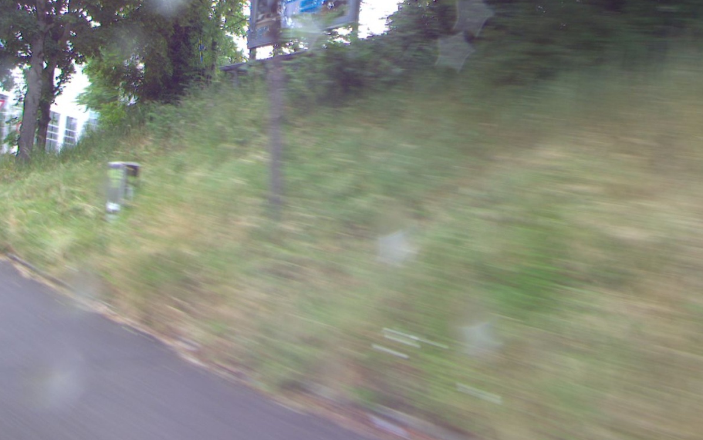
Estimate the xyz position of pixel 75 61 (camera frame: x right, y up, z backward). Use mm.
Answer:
(-9947, 5492, -19674)

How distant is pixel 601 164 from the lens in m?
5.42

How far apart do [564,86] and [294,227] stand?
12.8ft

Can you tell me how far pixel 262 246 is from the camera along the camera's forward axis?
5913mm

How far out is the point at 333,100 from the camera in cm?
1041

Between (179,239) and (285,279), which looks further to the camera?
(179,239)

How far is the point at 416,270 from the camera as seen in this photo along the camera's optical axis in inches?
173

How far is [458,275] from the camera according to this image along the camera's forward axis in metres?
4.41

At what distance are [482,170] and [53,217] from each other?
547 cm

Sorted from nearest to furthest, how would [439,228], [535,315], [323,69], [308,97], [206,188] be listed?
1. [535,315]
2. [439,228]
3. [206,188]
4. [308,97]
5. [323,69]

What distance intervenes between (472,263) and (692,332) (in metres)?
1.40

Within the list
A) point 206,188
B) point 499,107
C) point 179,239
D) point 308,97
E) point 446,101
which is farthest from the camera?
point 308,97

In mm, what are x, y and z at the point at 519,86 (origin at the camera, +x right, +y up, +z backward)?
(2049, 1601, -7394)

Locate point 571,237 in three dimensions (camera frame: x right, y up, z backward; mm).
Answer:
(1645, -118, -4617)

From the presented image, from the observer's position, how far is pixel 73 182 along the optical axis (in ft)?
33.2

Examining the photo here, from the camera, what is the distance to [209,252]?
17.9 feet

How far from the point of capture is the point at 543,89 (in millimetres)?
7330

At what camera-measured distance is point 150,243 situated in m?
6.58

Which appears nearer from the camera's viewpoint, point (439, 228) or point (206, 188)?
point (439, 228)

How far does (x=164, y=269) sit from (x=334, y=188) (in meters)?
1.88

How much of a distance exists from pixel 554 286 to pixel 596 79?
3.31 metres

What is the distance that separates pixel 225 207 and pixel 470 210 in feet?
9.80

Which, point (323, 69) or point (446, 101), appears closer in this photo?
point (446, 101)
